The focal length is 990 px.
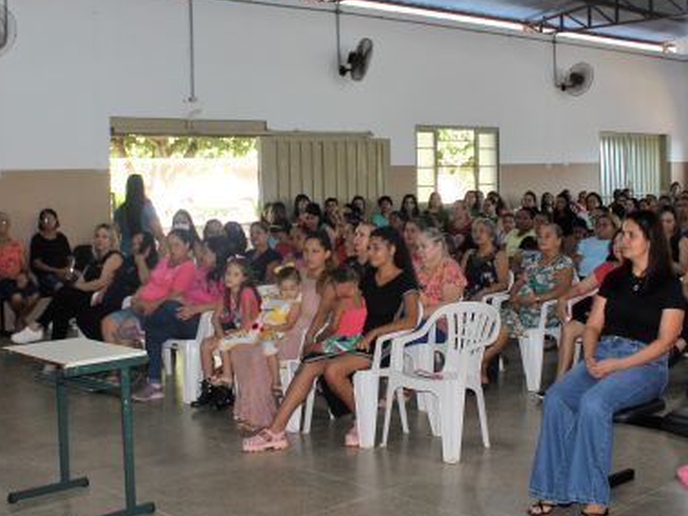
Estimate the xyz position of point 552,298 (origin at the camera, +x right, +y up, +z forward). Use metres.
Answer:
(1.34, -0.26, 6.34)

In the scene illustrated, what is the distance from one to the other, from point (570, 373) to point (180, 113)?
722 centimetres

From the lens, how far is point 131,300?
22.2 feet

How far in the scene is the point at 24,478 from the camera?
15.4ft

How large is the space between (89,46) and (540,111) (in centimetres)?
727

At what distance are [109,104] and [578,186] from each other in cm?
804

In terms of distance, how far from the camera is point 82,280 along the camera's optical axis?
301 inches

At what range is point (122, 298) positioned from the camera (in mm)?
7091

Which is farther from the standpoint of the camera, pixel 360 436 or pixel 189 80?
pixel 189 80

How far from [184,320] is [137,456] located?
5.08 feet

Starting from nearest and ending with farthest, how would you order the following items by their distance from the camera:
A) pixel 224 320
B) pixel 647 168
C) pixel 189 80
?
pixel 224 320, pixel 189 80, pixel 647 168

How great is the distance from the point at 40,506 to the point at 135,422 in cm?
140

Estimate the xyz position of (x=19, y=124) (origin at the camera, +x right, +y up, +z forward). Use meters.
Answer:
(-3.13, 1.29, 9.48)

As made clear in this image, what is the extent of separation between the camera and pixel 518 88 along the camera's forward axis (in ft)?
46.8

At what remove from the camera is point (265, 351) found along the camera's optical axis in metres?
5.57

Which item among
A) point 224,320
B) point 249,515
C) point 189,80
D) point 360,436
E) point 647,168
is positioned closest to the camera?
point 249,515

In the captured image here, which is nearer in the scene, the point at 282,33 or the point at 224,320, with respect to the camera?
the point at 224,320

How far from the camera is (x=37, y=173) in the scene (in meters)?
9.62

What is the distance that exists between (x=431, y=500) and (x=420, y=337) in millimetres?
1214

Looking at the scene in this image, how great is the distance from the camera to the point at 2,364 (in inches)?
302

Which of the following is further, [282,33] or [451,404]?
[282,33]

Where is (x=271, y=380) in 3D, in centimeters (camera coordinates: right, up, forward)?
(-41, -68, 558)

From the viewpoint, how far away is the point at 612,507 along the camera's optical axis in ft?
13.2
